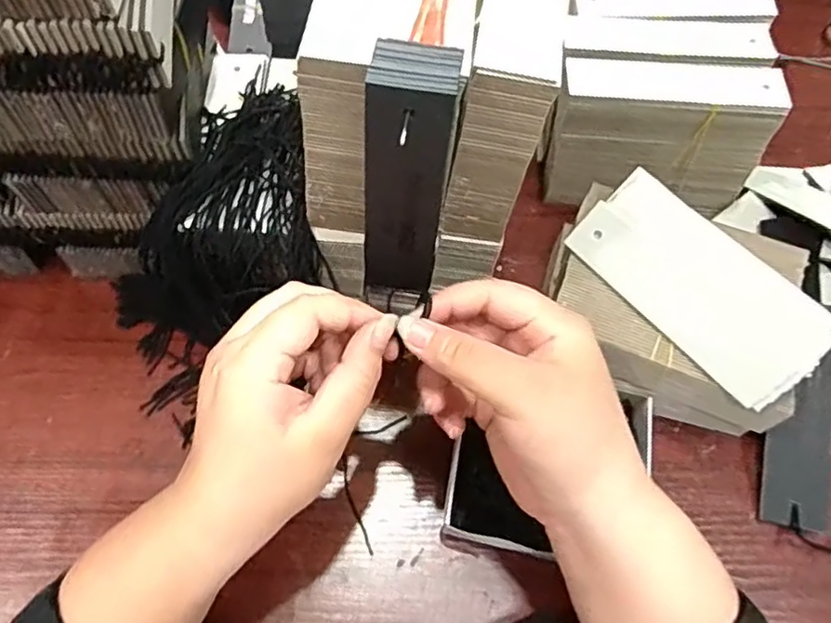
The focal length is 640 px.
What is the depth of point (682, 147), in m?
0.41
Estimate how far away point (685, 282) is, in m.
0.34
